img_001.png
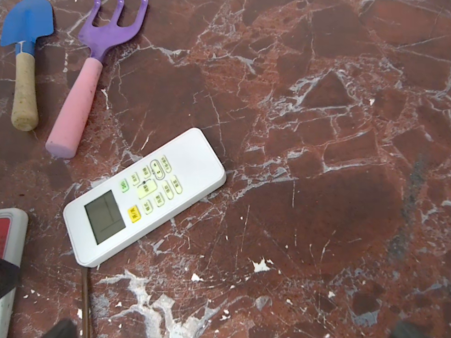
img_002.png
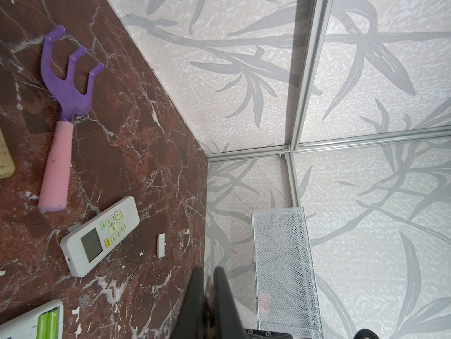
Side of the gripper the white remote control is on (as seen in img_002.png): left
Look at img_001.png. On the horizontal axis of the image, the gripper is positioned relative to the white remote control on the right.
